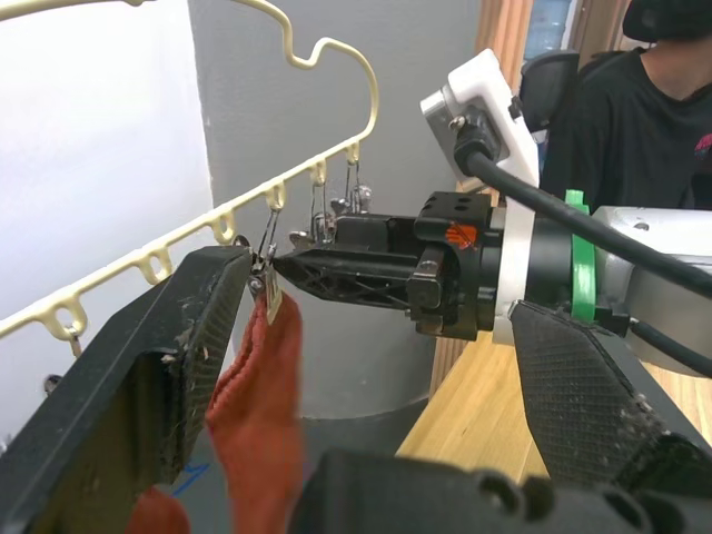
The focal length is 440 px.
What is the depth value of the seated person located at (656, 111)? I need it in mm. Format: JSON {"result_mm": 890}
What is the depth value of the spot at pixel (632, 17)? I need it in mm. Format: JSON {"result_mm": 871}
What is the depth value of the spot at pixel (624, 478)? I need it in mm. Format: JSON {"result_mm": 67}
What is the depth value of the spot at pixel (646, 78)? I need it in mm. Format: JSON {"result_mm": 888}
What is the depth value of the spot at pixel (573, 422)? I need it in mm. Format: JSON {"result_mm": 78}
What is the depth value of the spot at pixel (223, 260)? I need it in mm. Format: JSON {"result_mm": 83}
